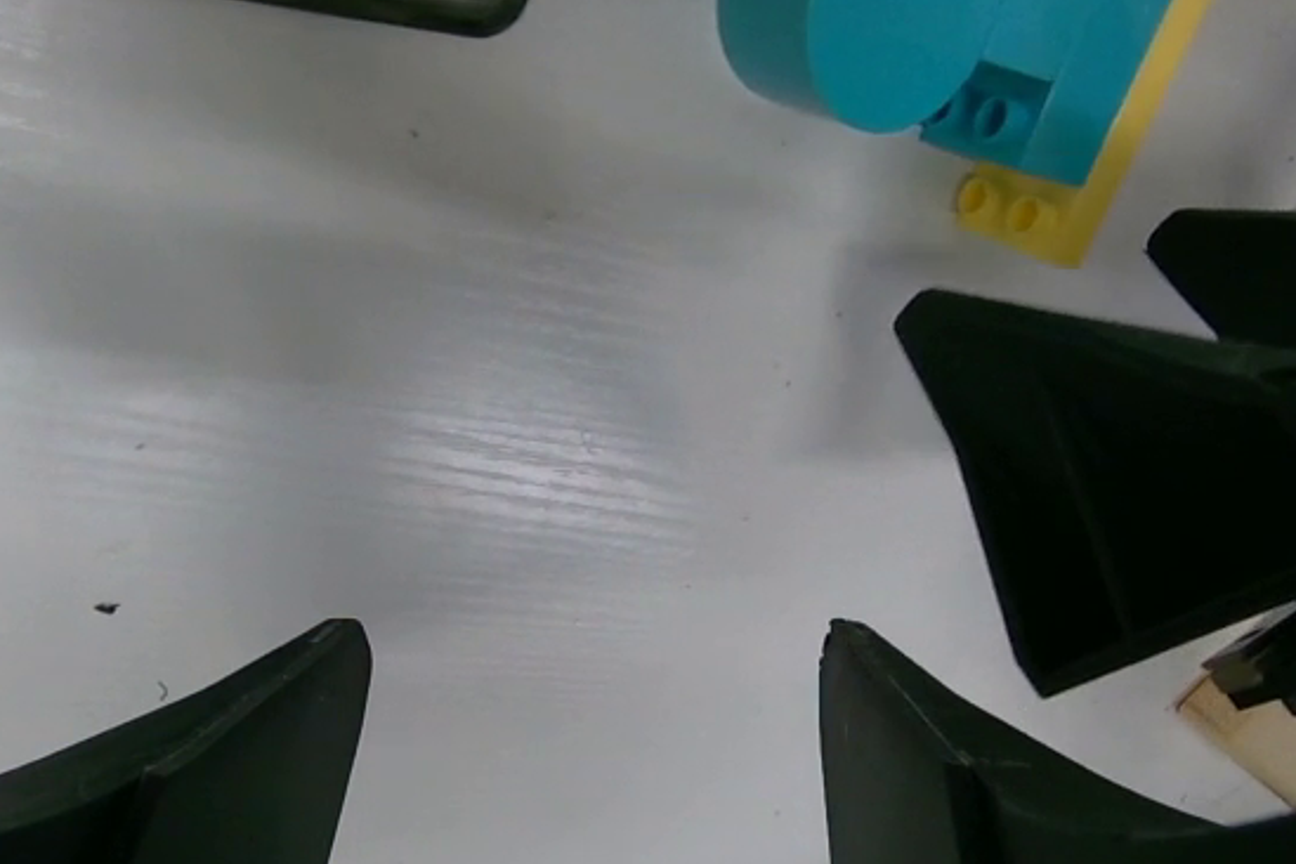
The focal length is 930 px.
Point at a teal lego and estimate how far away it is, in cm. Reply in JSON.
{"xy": [1013, 62], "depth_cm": 16.7}
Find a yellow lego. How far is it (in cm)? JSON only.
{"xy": [1051, 220], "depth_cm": 19.5}
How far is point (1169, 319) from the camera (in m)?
0.267
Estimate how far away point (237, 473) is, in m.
0.185
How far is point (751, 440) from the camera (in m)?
0.231
